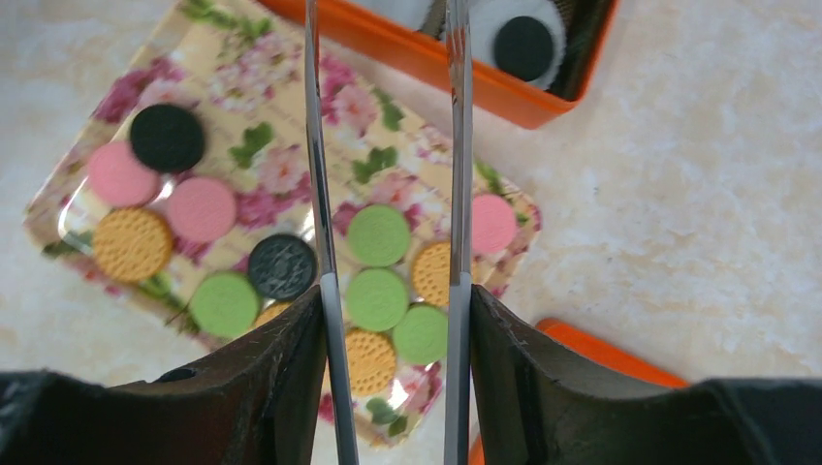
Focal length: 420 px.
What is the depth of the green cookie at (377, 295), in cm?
29.3
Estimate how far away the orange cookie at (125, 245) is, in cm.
26.4
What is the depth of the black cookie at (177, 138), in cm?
26.0
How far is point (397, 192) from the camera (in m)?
0.307
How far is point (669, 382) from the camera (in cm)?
33.5
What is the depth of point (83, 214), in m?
0.280
